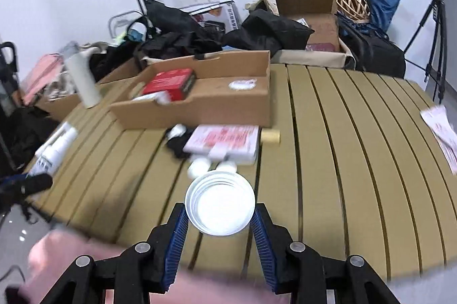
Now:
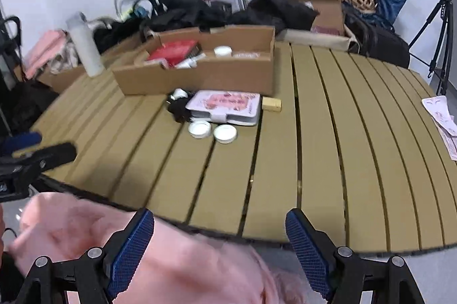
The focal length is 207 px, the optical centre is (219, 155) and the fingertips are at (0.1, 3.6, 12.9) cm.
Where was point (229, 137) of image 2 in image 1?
[229, 177]
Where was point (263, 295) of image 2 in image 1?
out of view
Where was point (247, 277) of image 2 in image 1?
out of view
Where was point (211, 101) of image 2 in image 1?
[209, 140]
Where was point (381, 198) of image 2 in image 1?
[381, 224]
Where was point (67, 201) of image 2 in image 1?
[76, 242]
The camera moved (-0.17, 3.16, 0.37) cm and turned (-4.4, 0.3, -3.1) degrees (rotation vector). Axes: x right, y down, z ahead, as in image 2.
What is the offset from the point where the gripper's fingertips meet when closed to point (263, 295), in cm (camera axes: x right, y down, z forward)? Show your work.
In image 1: out of view, so can't triangulate
Depth by eye ≈ 16.4 cm
Right of the camera ≈ 4.2 cm
Down from the camera ≈ 13.6 cm
Offset = (right, down, depth) - fingertips = (4.2, 13.6, 16.4) - (0.1, 3.6, 12.9) = (4.1, 10.0, 3.5) cm
Would the fingertips close on that exact spot? no
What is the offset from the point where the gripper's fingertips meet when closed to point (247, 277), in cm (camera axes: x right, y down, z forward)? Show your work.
In image 1: out of view, so can't triangulate
Depth by eye ≈ 16.4 cm
Right of the camera ≈ 2.5 cm
Down from the camera ≈ 11.1 cm
Offset = (right, down, depth) - fingertips = (2.5, 11.1, 16.4) - (0.1, 3.6, 12.9) = (2.4, 7.5, 3.5) cm
Would the fingertips close on that exact spot? no
